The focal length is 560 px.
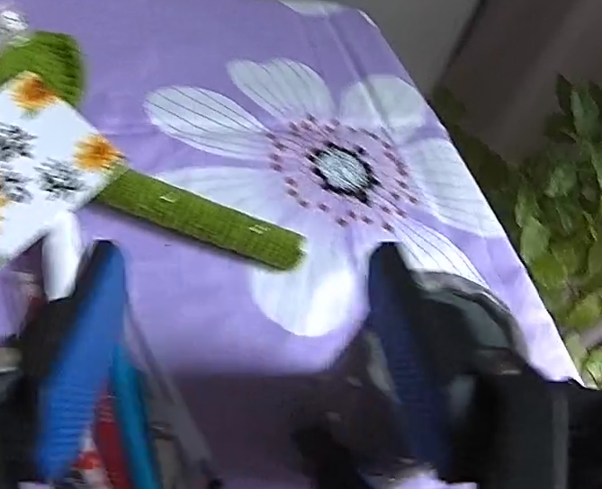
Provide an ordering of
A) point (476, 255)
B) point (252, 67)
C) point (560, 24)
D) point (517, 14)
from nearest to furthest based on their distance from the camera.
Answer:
point (476, 255)
point (252, 67)
point (560, 24)
point (517, 14)

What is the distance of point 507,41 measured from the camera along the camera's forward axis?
0.866 meters

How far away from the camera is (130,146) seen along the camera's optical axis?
1.094ft

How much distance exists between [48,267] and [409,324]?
0.671 feet

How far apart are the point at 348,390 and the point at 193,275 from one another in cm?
12.8

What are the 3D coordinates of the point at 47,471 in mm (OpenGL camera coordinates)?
(-38, -38, -75)

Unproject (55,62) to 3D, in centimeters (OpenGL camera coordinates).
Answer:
(-16.5, 11.7, -33.0)

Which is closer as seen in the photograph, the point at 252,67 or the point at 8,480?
the point at 8,480

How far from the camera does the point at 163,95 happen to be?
1.209ft

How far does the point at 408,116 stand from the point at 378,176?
0.252ft

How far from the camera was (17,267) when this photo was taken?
10.42 inches

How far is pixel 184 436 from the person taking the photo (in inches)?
9.13

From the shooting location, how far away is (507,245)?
380mm

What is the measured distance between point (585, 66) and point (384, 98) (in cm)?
49.0

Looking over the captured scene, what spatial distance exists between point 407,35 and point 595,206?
1.510ft

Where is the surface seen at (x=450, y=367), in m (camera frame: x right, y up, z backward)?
(0.025, -0.021, -0.088)

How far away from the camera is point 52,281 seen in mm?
245

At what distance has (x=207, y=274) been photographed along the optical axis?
0.301 m

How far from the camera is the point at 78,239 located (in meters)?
0.266

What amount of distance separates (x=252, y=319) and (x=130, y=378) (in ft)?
0.246

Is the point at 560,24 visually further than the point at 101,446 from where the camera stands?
Yes

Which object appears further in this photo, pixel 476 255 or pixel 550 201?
pixel 550 201

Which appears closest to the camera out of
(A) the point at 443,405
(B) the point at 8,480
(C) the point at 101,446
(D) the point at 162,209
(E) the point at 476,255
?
(B) the point at 8,480
